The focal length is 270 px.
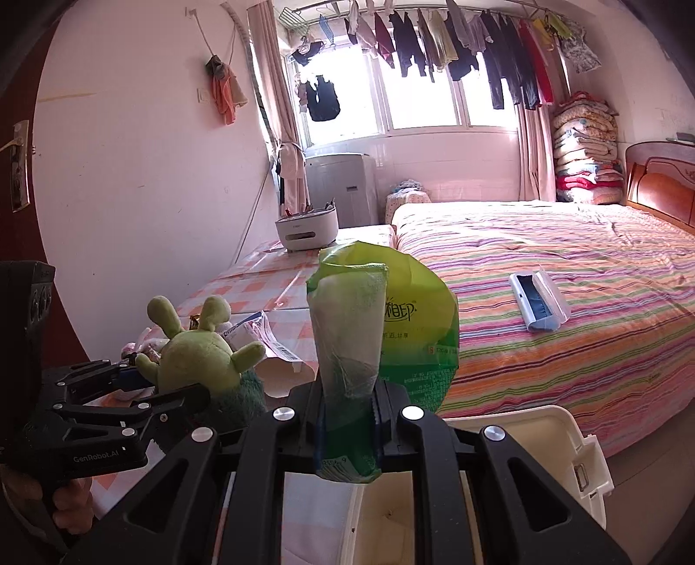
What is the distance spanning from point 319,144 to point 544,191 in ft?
7.725

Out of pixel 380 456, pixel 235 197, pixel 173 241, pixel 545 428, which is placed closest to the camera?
pixel 380 456

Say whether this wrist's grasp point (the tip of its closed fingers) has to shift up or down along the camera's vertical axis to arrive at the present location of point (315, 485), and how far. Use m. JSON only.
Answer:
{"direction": "down", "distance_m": 0.128}

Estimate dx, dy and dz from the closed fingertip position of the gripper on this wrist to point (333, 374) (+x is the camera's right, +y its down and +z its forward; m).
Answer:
(-0.006, -0.009, -0.038)

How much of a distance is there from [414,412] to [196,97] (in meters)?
1.423

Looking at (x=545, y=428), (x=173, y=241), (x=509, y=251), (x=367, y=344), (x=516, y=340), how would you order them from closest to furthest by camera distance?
1. (x=367, y=344)
2. (x=545, y=428)
3. (x=516, y=340)
4. (x=509, y=251)
5. (x=173, y=241)

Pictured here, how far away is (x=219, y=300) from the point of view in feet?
0.621

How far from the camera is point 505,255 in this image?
0.554 metres

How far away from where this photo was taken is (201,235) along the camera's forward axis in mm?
990

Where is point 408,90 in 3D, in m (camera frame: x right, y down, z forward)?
(0.618, -2.071, 2.062)

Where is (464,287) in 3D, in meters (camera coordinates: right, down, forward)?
(0.216, -0.016, 0.459)

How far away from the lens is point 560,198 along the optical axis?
6.064 feet

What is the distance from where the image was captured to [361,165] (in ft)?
6.515

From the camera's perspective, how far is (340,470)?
8.8 cm

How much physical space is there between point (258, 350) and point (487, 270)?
0.485m

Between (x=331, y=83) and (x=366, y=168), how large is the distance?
0.792 metres

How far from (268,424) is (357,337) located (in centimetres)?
4.3

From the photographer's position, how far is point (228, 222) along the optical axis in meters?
1.177

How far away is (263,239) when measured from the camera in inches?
59.01

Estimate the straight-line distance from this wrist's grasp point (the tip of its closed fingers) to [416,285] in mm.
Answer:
54

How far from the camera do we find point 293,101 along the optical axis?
150.7 centimetres

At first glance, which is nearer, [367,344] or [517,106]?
[367,344]

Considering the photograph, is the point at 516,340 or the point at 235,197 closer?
the point at 516,340

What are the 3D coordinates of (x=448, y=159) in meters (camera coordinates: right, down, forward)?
(1.020, -1.373, 2.310)

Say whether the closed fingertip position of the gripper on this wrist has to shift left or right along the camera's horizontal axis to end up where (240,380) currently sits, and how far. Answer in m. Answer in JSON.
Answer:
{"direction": "left", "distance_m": 0.074}

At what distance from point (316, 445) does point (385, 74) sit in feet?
9.926

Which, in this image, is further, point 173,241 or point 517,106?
point 517,106
